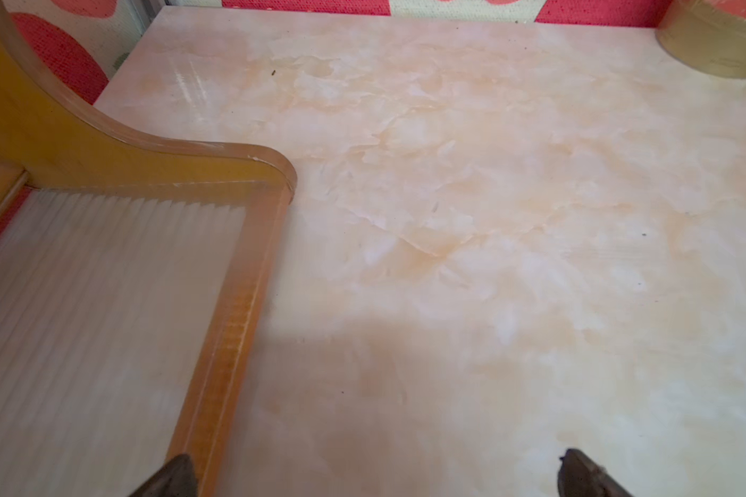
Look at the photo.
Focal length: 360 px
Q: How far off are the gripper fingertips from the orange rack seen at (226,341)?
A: About 0.092 m.
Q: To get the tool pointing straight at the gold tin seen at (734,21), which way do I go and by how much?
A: Right 0.276 m; up 0.121 m.
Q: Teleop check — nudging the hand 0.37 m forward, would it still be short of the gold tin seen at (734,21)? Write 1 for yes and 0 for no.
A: 0
